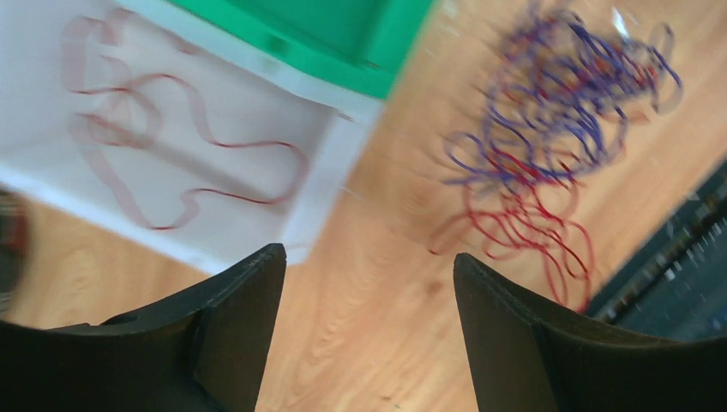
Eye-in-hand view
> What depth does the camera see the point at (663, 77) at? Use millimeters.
About 229 mm
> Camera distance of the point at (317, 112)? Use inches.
About 9.5 in
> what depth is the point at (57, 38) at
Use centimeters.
About 19.1 cm
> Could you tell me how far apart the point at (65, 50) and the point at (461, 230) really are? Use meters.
About 0.267 m
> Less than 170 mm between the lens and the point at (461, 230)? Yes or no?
No
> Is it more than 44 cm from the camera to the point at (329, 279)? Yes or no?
No
